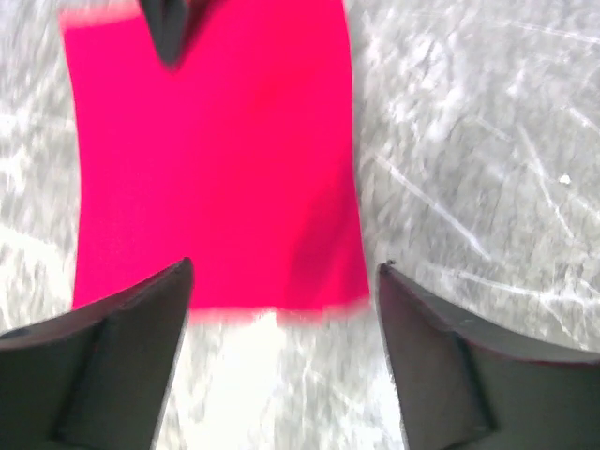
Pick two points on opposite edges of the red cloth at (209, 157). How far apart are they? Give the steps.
Actual span ≈ 22.8 cm
Endpoints: (80, 163), (351, 152)
Span in the image = sqrt((351 - 80)^2 + (163 - 152)^2) = 271 px
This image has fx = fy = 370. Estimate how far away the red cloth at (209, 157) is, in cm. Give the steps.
Depth = focal length * actual span / span in the image = 370 * 22.8 / 271 = 31.1 cm
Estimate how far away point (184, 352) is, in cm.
28.9
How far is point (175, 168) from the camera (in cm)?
28.9
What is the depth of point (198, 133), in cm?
28.7
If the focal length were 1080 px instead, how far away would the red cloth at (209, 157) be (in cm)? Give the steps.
Depth = focal length * actual span / span in the image = 1080 * 22.8 / 271 = 90.9 cm
